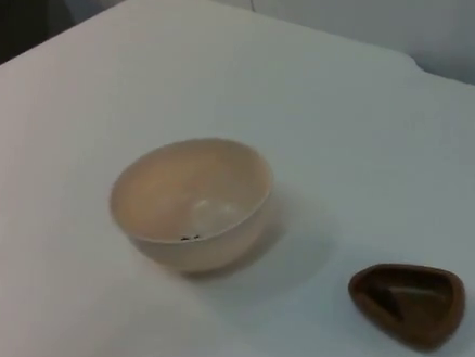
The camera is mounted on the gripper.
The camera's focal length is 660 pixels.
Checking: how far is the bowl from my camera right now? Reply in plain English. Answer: The camera is separated from the bowl by 65.0 centimeters.
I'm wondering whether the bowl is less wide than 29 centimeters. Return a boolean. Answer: True
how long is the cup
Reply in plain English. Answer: Physically, the cup is about 9.4 centimeters in length.
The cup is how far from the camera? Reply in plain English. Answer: The range from the camera to the cup is 53.8 centimeters.
